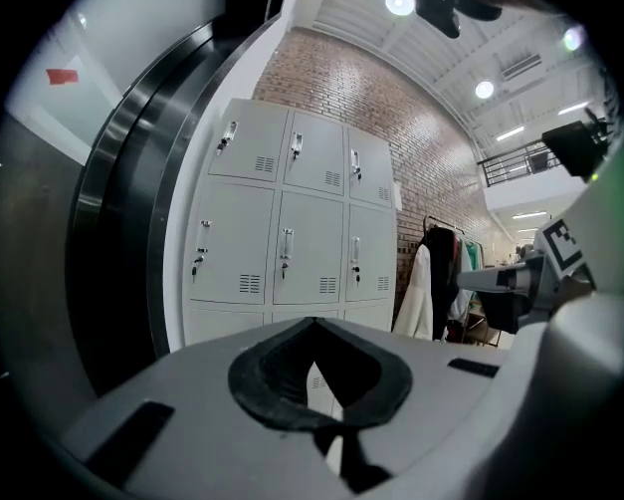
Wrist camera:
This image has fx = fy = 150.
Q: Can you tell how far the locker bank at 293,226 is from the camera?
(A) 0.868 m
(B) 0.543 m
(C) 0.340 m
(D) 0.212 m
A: (B) 0.543 m
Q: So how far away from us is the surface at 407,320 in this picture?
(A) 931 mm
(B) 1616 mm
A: (A) 931 mm
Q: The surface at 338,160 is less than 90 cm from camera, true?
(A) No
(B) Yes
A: (B) Yes
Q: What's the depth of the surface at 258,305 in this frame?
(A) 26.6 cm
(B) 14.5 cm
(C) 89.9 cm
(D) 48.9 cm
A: (D) 48.9 cm
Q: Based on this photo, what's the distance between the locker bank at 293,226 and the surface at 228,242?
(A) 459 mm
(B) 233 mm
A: (B) 233 mm
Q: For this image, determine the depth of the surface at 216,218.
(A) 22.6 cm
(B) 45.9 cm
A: (B) 45.9 cm
